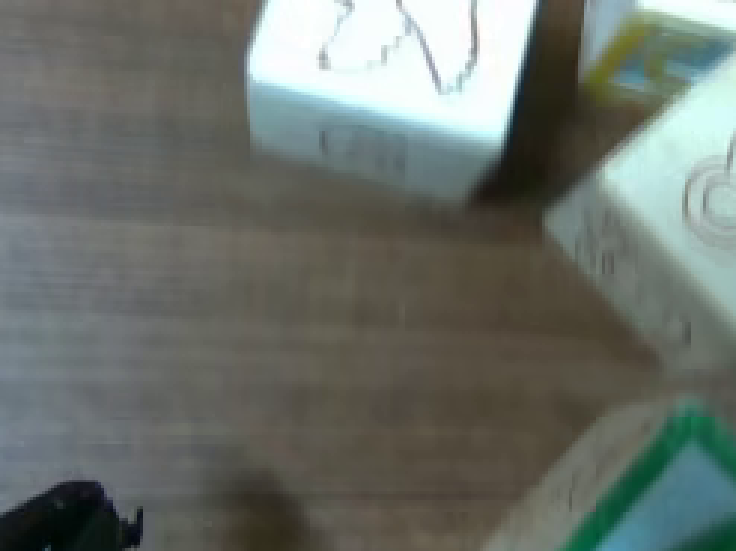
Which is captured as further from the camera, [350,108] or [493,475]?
[493,475]

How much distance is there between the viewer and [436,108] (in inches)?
4.57

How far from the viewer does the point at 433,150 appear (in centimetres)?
12.2

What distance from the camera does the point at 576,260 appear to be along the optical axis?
0.14 meters

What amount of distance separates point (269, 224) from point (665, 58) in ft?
0.20

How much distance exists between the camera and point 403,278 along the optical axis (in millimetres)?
143

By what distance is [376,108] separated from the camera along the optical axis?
0.12m

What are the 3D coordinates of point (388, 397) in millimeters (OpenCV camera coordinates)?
(4, 17, 140)

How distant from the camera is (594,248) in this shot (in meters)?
0.13

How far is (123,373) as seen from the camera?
13.8 cm

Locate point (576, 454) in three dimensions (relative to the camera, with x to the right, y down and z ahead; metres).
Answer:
(0.029, 0.025, 0.135)

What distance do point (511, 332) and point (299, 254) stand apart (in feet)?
0.10

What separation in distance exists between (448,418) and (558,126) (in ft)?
0.16

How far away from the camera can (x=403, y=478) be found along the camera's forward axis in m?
0.14

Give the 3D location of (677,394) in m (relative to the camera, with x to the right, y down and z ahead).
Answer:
(0.047, 0.018, 0.143)

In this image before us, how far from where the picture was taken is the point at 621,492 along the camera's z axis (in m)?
0.10

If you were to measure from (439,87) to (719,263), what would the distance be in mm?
41

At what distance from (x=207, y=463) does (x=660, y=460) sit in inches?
2.40

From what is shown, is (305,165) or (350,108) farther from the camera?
(305,165)

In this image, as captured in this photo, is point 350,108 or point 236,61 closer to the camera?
point 350,108
